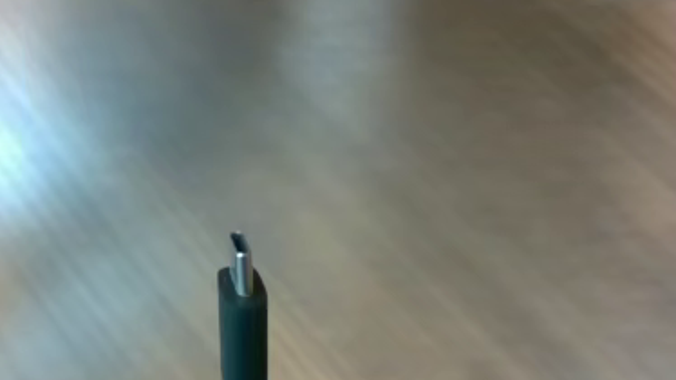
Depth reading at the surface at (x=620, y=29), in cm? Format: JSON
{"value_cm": 17.2}
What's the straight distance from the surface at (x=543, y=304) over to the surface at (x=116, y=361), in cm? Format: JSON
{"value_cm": 14.8}
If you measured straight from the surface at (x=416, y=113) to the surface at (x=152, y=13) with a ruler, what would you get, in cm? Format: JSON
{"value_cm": 9.8}
